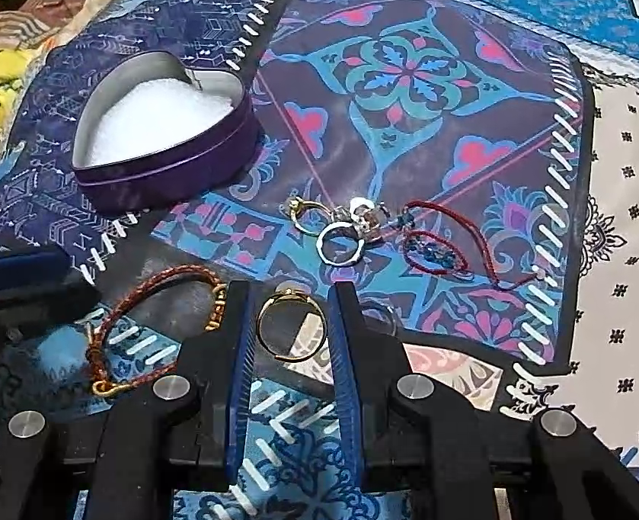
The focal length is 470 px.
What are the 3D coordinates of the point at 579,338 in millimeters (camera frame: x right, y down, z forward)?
(109, 36, 175)

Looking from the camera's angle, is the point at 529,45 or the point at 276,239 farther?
the point at 529,45

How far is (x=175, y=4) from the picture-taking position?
312 millimetres

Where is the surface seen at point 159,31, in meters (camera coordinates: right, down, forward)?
(-0.119, -0.167, 0.305)

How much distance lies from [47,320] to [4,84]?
48.8 cm

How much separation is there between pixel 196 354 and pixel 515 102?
0.211m

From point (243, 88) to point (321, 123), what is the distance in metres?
0.046

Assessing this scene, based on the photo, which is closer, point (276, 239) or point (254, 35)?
point (276, 239)

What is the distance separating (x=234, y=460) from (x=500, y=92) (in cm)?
22.6

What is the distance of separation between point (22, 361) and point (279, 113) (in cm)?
19.0

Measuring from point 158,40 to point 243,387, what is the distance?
0.998 feet

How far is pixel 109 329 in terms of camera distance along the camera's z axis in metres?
0.196

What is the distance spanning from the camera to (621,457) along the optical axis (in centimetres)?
12.3

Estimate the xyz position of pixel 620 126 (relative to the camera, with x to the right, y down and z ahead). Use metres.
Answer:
(0.164, -0.064, 0.209)

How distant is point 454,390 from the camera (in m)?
0.083

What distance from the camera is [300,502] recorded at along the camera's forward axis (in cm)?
15.1

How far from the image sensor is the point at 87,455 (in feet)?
0.216

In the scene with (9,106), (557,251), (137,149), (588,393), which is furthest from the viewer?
(9,106)

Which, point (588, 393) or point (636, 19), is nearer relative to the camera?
point (588, 393)

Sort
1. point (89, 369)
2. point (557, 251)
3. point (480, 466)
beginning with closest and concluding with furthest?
1. point (480, 466)
2. point (89, 369)
3. point (557, 251)

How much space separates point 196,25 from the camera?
29.6cm

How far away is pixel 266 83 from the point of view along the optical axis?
0.265 meters

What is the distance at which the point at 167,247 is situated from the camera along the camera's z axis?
218 millimetres
